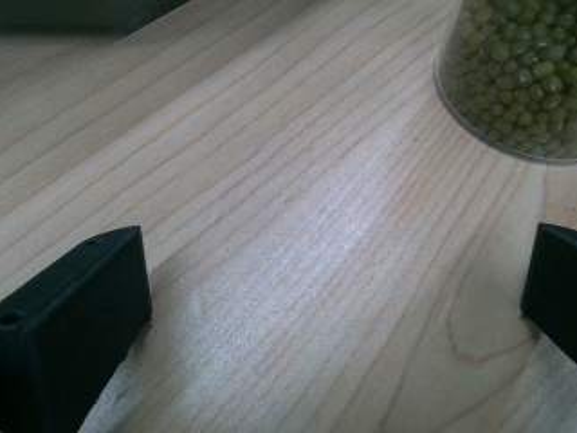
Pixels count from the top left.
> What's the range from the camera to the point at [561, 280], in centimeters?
about 6.8 cm
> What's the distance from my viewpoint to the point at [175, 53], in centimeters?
about 12.2 cm
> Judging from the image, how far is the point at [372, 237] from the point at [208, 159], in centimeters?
about 4.7 cm
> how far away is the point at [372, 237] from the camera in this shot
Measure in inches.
about 3.7 in
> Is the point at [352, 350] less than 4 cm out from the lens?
no
